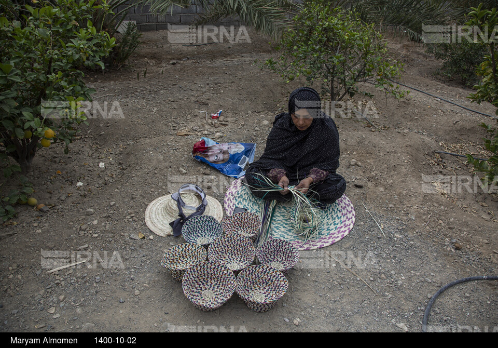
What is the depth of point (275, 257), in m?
2.289
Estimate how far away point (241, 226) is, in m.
2.521
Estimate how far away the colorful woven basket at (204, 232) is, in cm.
245.9
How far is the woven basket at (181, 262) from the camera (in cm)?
220.3
